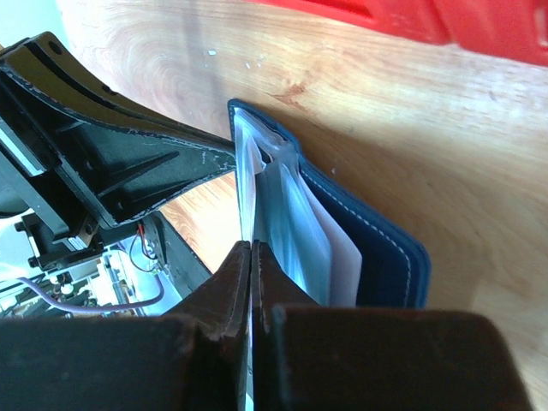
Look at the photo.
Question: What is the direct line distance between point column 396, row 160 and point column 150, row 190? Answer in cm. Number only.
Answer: 13.9

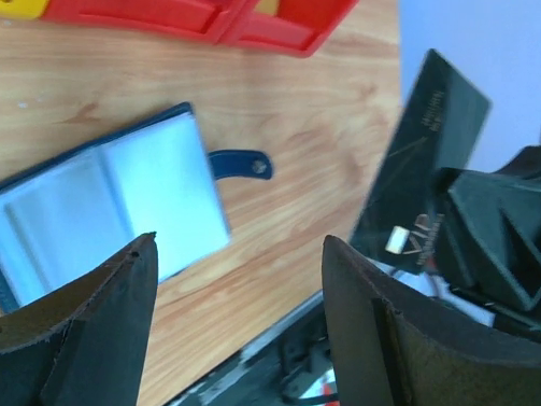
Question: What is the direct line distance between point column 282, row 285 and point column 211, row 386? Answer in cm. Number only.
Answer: 11.6

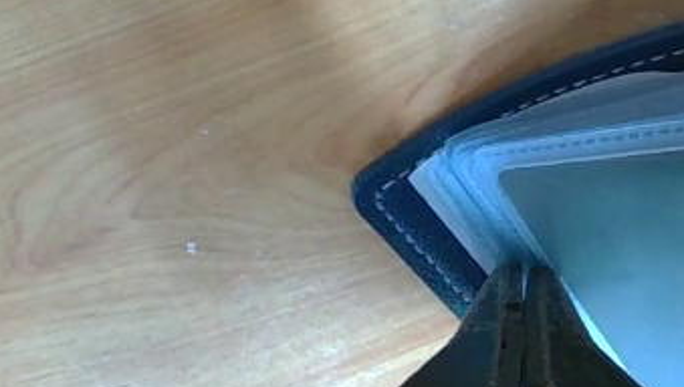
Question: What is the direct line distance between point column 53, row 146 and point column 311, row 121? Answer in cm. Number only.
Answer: 3.3

